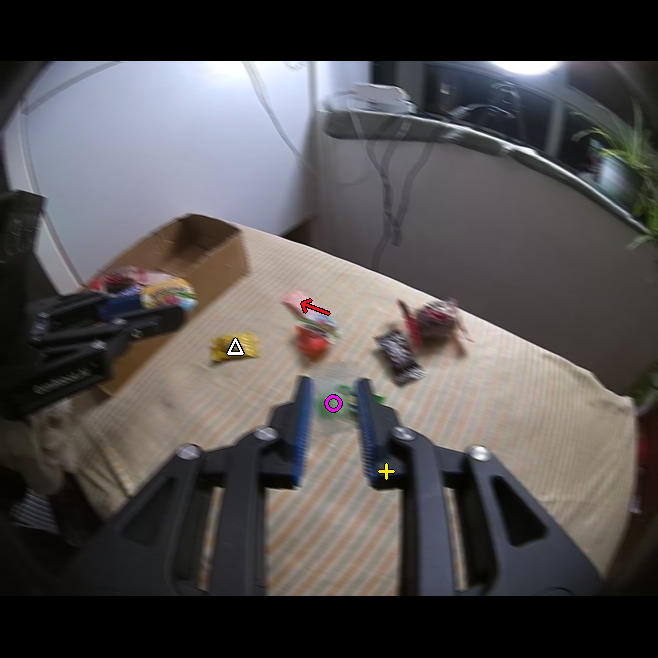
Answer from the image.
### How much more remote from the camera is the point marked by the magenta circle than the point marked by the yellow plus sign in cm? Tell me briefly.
About 4.9 cm.

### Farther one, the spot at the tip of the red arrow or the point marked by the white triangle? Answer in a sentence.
It would be the spot at the tip of the red arrow.

